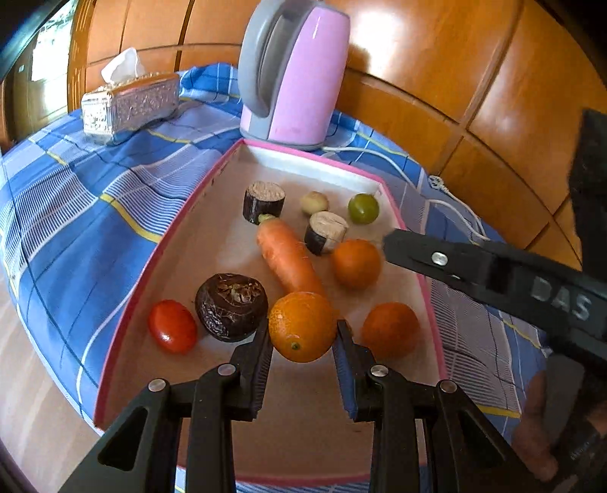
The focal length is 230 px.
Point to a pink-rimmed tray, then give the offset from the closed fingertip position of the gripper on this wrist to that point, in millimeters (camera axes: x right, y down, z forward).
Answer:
(151, 266), offset (-86, -34, -16)

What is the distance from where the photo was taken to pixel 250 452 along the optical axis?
0.089 metres

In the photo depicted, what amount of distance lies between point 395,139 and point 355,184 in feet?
0.888

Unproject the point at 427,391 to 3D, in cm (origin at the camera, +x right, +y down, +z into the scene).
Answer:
(4.7, 4.7, 6.7)

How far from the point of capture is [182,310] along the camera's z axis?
11.0 centimetres

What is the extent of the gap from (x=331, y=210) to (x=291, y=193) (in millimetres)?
46

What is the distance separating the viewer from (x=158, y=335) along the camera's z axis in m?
0.098

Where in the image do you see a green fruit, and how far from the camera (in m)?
(363, 208), 0.219 m

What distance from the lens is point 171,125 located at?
0.309m

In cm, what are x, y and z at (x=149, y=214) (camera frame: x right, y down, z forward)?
(-13.3, -4.4, 17.0)

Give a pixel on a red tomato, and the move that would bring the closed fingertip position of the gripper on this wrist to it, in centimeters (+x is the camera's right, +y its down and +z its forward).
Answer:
[173,326], offset (-6.4, -0.4, -3.0)

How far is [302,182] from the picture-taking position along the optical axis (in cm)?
25.9

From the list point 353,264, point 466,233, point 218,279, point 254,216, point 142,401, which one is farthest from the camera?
point 466,233

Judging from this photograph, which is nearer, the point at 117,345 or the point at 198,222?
the point at 117,345

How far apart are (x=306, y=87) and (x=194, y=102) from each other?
0.293 meters

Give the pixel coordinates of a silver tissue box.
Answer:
[129, 106]

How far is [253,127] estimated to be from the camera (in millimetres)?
286

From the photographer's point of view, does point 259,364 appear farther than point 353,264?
No

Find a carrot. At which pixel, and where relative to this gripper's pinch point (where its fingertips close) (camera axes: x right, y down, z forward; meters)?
(288, 254), offset (-0.008, -0.041, 0.018)

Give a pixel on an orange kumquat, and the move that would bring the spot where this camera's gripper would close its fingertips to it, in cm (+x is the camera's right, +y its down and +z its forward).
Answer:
(302,326), offset (0.1, -0.7, -3.0)

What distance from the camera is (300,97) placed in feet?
0.826

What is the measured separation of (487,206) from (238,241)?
58.4 centimetres

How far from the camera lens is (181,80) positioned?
42.2 centimetres
